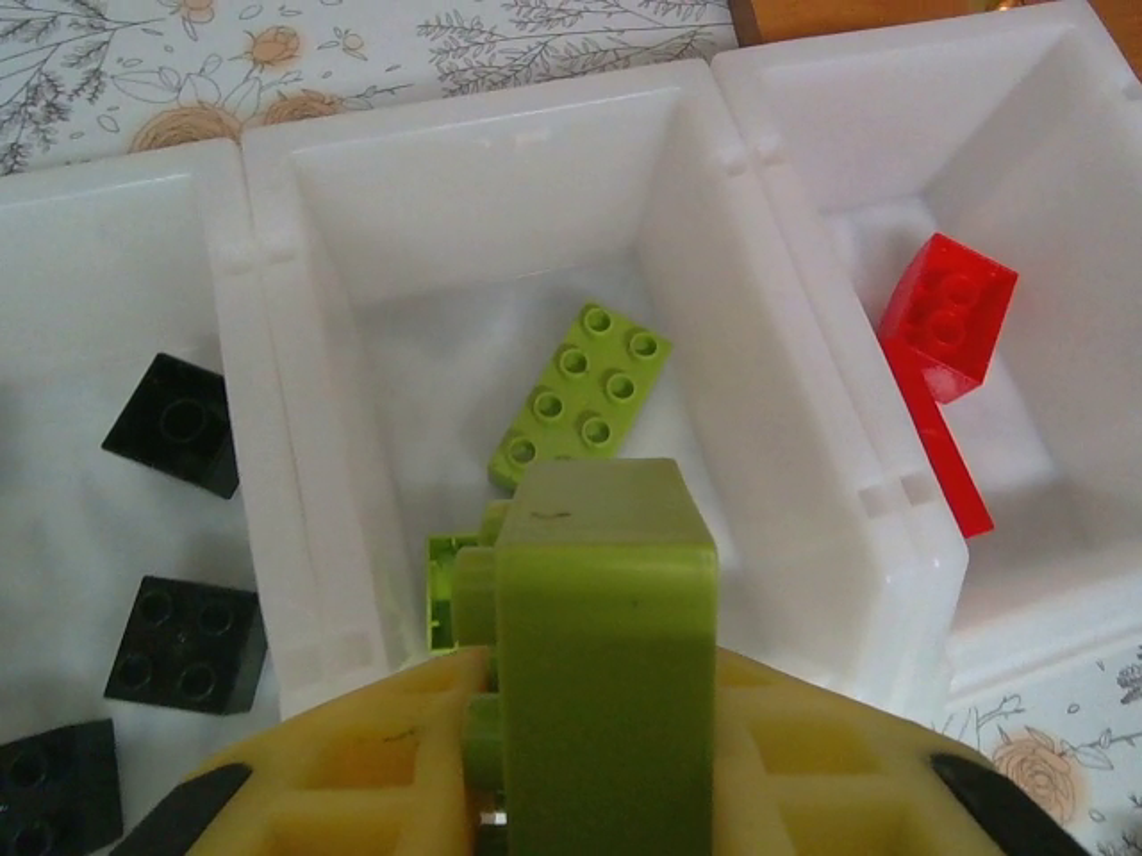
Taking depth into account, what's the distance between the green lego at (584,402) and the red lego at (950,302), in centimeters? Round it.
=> 13 centimeters
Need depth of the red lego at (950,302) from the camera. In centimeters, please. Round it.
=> 23 centimeters
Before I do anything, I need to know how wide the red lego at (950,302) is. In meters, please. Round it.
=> 0.04 meters
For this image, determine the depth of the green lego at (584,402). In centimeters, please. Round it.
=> 21 centimeters
